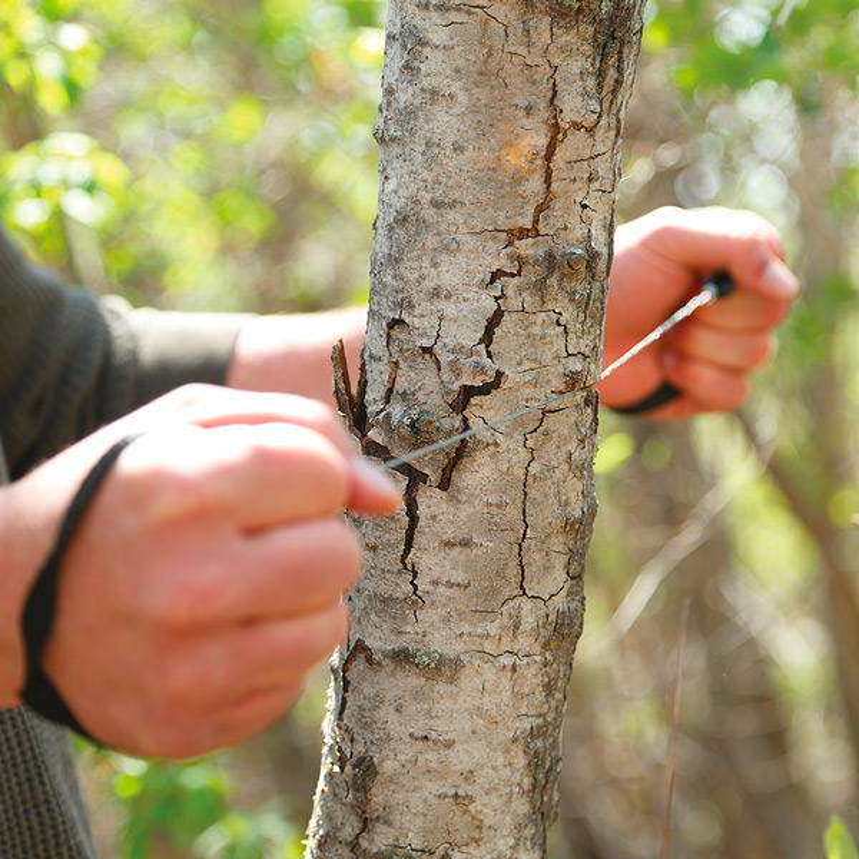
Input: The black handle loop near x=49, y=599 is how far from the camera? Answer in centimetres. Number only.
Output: 39
